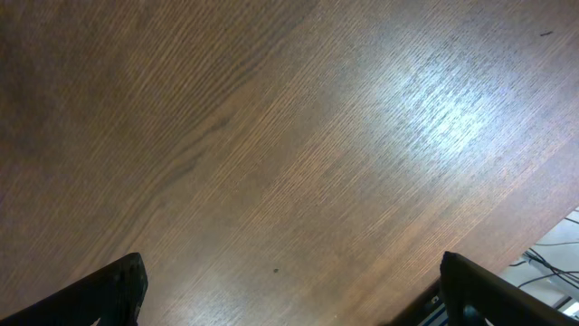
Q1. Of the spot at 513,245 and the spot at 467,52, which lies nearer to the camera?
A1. The spot at 467,52.

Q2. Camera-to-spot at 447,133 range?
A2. I'd estimate 278 millimeters.

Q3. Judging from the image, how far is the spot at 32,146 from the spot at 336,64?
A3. Estimated: 247 millimeters.

